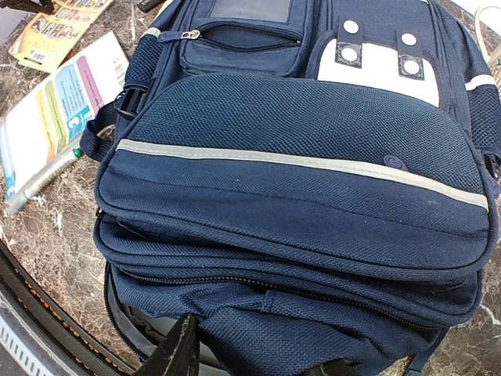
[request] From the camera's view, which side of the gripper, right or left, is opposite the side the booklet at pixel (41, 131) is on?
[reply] right
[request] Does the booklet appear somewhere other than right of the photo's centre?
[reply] yes
